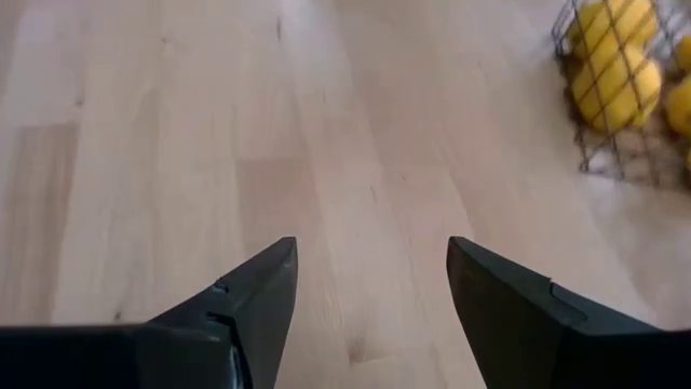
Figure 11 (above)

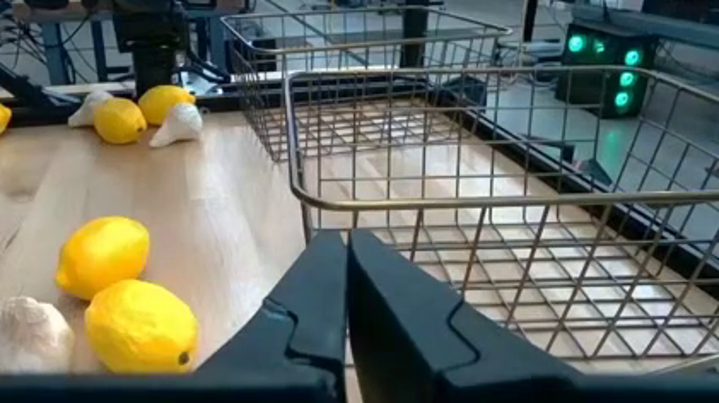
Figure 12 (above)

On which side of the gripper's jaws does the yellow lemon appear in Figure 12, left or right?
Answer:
left
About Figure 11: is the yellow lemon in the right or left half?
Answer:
right
